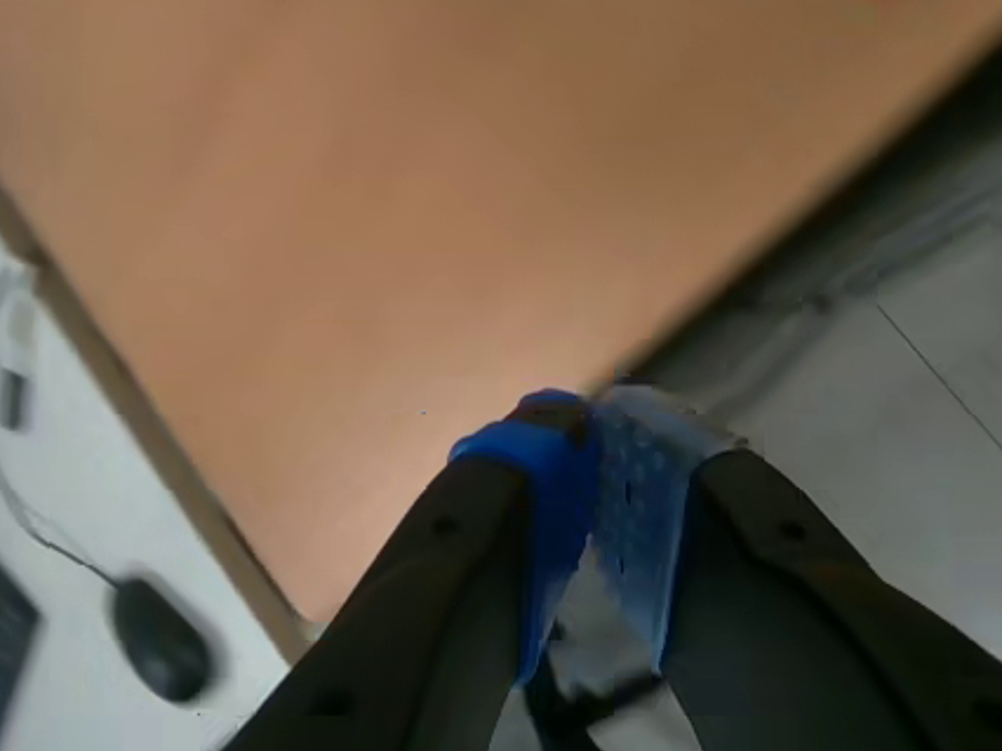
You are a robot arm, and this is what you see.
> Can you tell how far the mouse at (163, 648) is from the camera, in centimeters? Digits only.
62.1
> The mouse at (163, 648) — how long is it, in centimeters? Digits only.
8.9
